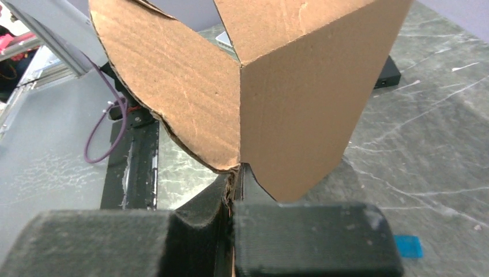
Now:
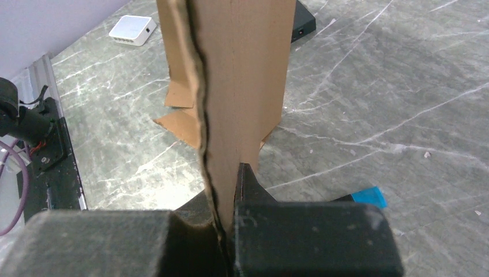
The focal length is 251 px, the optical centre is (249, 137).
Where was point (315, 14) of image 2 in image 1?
[401, 71]
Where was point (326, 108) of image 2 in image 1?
[387, 154]
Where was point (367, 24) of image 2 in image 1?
[450, 94]
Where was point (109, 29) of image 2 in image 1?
[216, 34]
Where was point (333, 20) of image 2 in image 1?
[417, 81]
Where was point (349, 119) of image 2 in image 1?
[407, 171]
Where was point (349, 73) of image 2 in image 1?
[419, 130]
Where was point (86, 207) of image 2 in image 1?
[156, 167]
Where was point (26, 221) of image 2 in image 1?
[109, 161]
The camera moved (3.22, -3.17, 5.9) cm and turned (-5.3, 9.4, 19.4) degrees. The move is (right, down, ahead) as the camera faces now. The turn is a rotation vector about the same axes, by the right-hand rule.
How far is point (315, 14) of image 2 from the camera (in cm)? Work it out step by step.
Same point in image 1: (401, 71)
Lens distortion: small
Corrected for the turn = (401, 71) rotated by (5.3, -9.4, -19.4) degrees = (322, 13)
Parallax in x = 322 − 315 = 7 px, too small to triangulate
Estimated depth ≈ 46.4 cm
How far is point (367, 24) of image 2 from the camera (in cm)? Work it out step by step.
Same point in image 1: (450, 94)
Lens distortion: small
Corrected for the turn = (450, 94) rotated by (5.3, -9.4, -19.4) degrees = (369, 22)
Parallax in x = 369 − 367 = 2 px, too small to triangulate
Estimated depth ≈ 41.8 cm
